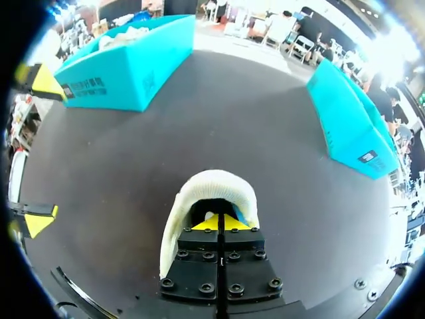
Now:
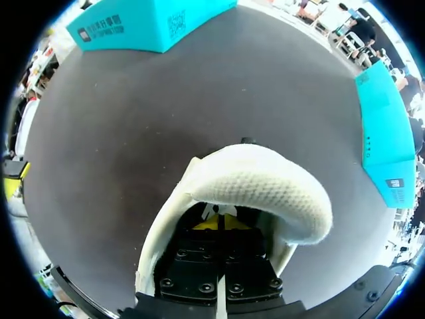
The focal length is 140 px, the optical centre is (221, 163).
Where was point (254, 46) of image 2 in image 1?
[213, 89]
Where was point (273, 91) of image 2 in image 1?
[234, 125]
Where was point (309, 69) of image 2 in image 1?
[262, 94]
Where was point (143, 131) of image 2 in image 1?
[142, 180]
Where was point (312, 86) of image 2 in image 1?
[267, 109]
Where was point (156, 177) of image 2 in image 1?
[160, 213]
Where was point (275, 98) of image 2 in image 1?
[237, 130]
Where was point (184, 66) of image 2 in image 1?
[162, 121]
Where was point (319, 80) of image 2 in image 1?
[272, 101]
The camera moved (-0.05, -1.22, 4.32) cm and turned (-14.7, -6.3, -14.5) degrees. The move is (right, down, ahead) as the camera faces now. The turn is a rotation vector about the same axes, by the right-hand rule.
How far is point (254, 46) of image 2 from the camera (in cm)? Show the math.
In image 1: (213, 89)
Lens distortion: too large to triangulate
Estimated depth ≈ 17.3 cm
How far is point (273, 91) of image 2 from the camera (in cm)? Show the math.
In image 1: (234, 125)
Lens distortion: too large to triangulate
Estimated depth ≈ 16.4 cm
